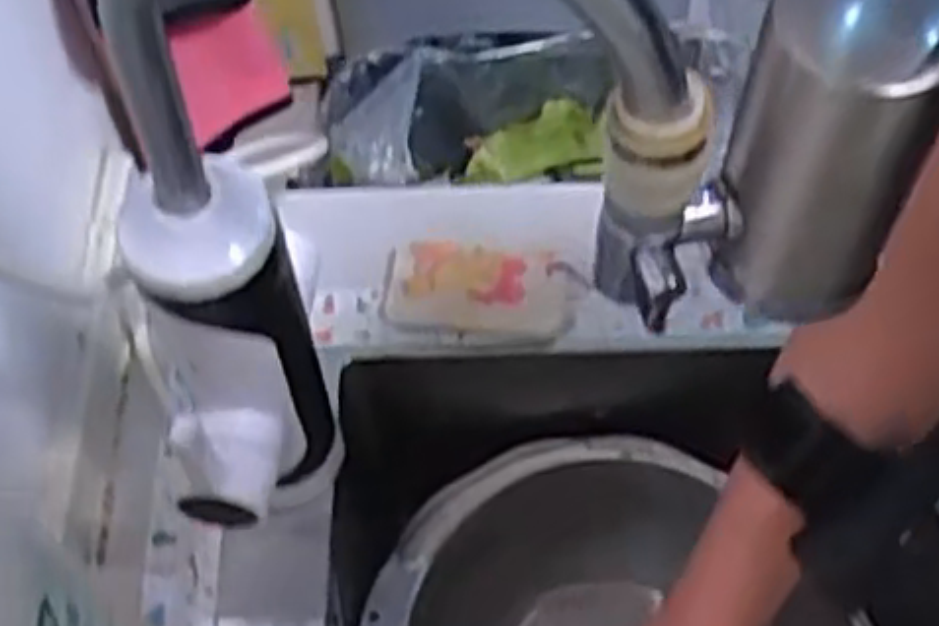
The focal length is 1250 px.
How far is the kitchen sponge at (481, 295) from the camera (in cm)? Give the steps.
Endpoints: (384, 280), (574, 302)
Actual span ≈ 10.1 cm
Apparent span = √((574 − 384)² + (302 − 280)²) = 191 px
Depth = focal length × actual span ÷ apparent span = 1250 × 10.1 ÷ 191 = 66.1 cm
